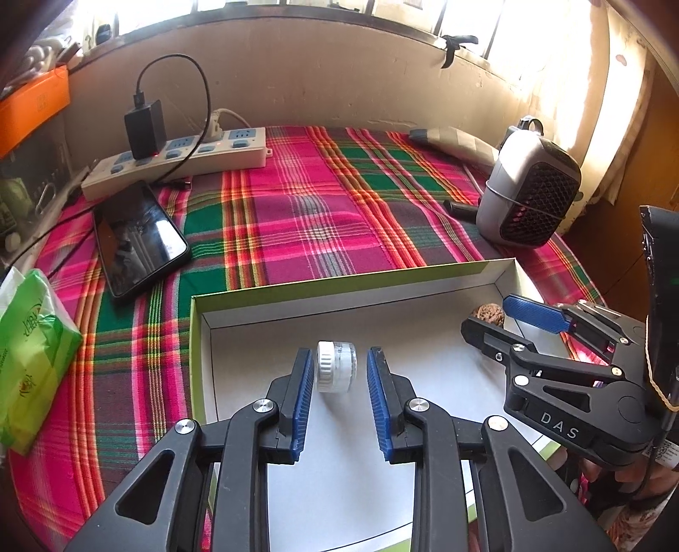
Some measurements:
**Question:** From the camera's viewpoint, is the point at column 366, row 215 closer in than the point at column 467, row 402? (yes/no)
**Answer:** no

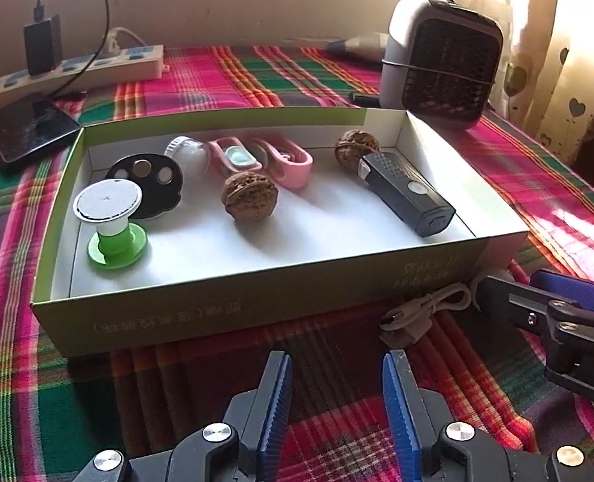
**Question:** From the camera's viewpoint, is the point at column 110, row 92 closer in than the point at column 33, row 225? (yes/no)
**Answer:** no

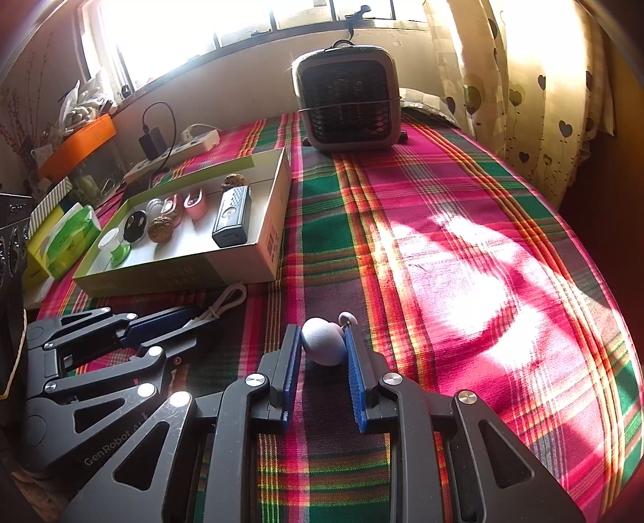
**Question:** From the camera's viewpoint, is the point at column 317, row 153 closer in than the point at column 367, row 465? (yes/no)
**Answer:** no

